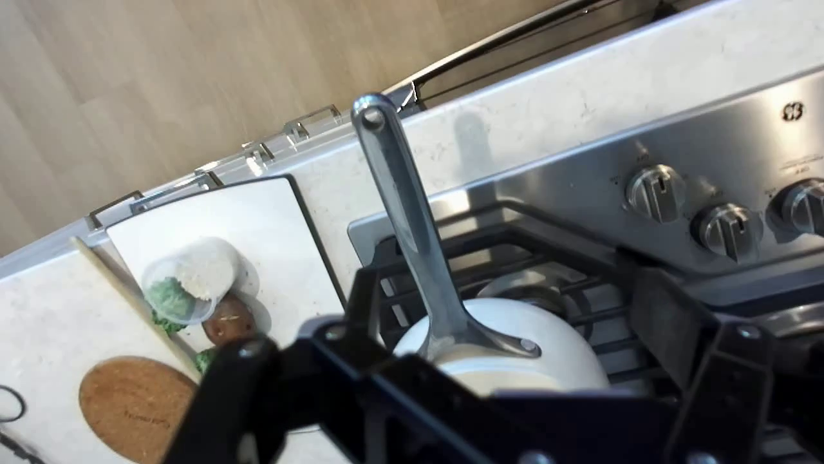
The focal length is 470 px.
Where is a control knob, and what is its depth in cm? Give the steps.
Pixel: (656, 193)
Opposite edges: (629, 182), (684, 201)
Apparent span = √((684 - 629)² + (201 - 182)²) = 58 px
Actual span ≈ 4.7 cm
Depth = focal length · actual span / apparent span = 470 · 4.7 / 58 = 38.1 cm
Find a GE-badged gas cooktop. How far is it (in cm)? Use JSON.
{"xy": [570, 183], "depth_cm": 40.4}
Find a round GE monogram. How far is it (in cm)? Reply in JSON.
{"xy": [792, 111], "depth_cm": 35.9}
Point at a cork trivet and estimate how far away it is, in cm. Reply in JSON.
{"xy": [136, 390], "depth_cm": 57.3}
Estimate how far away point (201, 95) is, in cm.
140.2
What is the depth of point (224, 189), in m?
0.451
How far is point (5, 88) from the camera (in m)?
1.473
